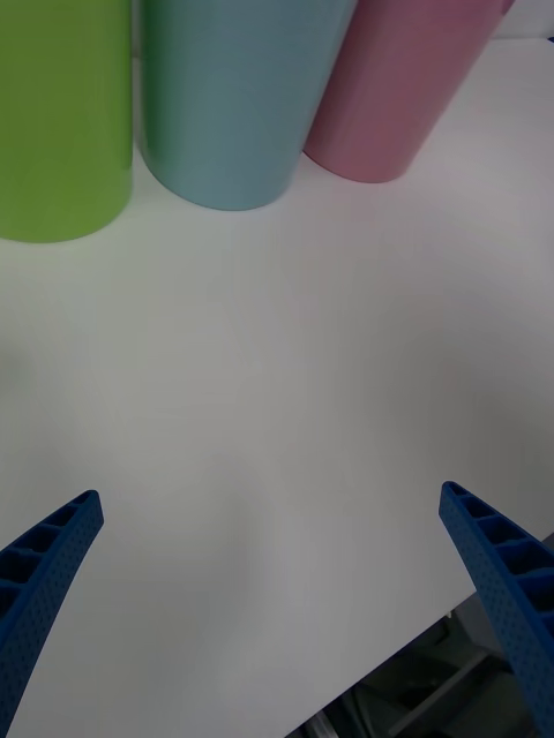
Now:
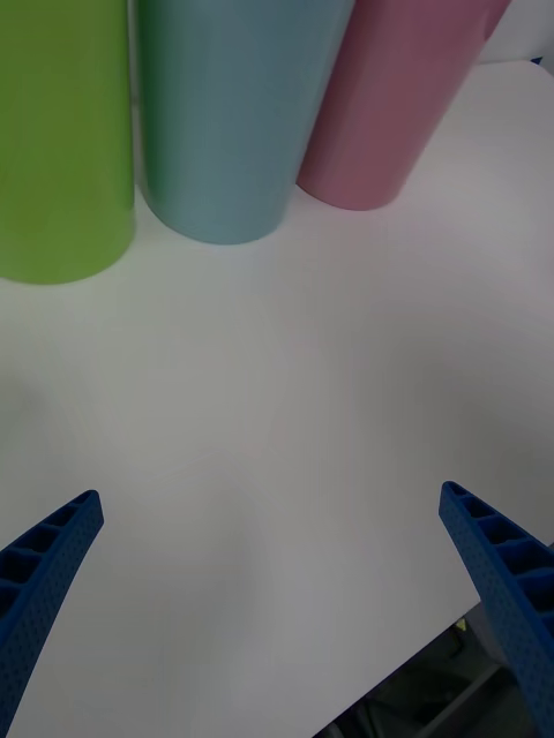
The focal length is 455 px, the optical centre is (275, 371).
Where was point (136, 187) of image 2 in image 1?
[135, 146]
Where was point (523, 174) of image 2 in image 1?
[536, 156]
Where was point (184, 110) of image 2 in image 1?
[190, 55]
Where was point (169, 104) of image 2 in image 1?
[173, 48]
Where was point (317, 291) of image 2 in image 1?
[323, 263]
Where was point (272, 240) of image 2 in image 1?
[277, 208]
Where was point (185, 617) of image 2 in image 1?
[175, 595]
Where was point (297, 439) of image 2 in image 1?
[297, 415]
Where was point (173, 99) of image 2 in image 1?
[179, 43]
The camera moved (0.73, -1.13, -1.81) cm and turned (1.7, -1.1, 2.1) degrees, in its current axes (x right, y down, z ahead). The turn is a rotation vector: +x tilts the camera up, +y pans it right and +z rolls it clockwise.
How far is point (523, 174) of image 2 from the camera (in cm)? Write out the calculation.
Same point in image 1: (536, 156)
Lens distortion: small
With the camera's turn undone = (536, 156) rotated by (-1.7, 1.1, -2.1) degrees = (536, 161)
Parallax in x = 536 - 523 = 13 px
Pixels from centre = 536 - 275 = 261 px
Depth = (focal length * move right - pixels from centre * move ahead) / parallax = (455 * 0.73 - 261 * (-1.81)) / 13 = (332.15 - (-472.41)) / 13 = 804.56 / 13 = 61.9 cm
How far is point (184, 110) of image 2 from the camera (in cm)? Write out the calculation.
Same point in image 1: (190, 55)
Lens distortion: small
With the camera's turn undone = (190, 55) rotated by (-1.7, 1.1, -2.1) degrees = (190, 79)
Parallax in y = 79 - 110 = -31 px
Pixels from centre = 79 - 371 = -292 px
Depth = (focal length * move down - pixels from centre * move ahead) / parallax = (455 * (-1.13) - (-292) * (-1.81)) / (-31) = (-514.15 - 528.52) / (-31) = -1042.67 / (-31) = 33.6 cm
